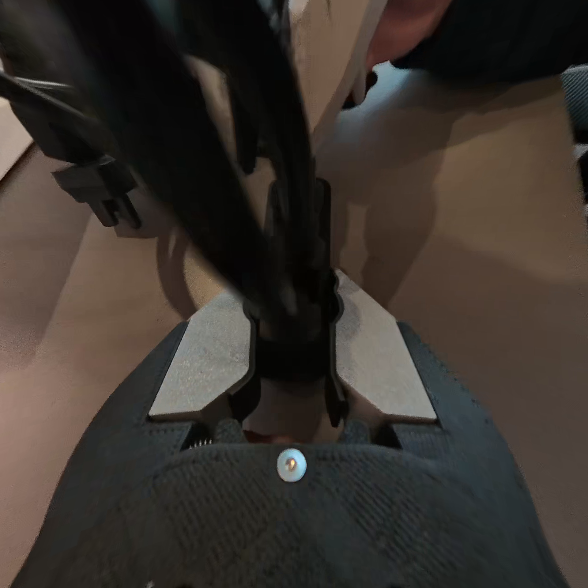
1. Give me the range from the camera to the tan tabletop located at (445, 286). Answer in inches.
I'd say 6.1 inches.
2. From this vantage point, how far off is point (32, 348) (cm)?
I'd estimate 15.4 centimetres.
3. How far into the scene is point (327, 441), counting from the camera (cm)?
Estimated at 13.4 centimetres.
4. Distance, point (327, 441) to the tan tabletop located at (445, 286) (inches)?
I'd say 4.6 inches.
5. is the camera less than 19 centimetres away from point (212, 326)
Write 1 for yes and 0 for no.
1
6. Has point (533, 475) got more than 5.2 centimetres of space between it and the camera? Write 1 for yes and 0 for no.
1
